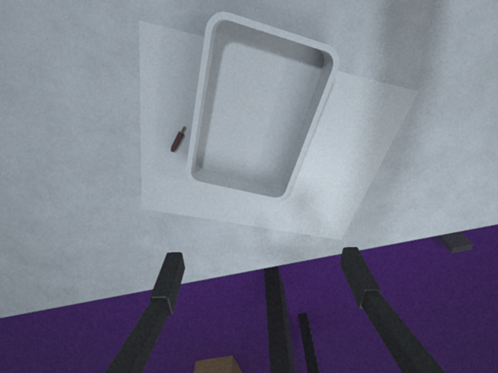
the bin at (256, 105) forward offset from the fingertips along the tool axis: 12.8 inches
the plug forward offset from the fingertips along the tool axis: 12.6 inches
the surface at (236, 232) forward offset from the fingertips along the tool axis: 13.4 inches
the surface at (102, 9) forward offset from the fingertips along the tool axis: 12.8 inches
